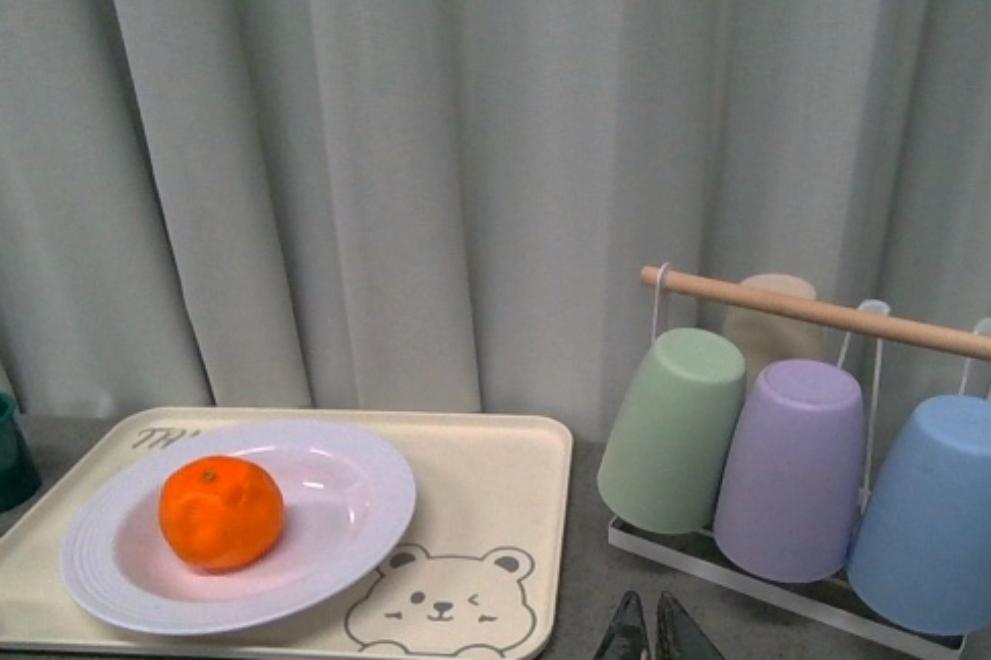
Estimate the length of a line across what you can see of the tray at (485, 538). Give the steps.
Real size ≈ 38.7 cm
Edges: (18, 520), (561, 546)
Apparent size = √((561 - 18)² + (546 - 520)²) = 544 px
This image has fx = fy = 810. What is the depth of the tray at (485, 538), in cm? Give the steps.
Depth = focal length · real size / apparent size = 810 · 38.7 / 544 = 57.6 cm
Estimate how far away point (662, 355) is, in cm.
44.8
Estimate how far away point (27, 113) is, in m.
0.56
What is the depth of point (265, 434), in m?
0.63
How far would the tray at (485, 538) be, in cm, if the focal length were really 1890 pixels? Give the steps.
Depth = focal length · real size / apparent size = 1890 · 38.7 / 544 = 134.5 cm
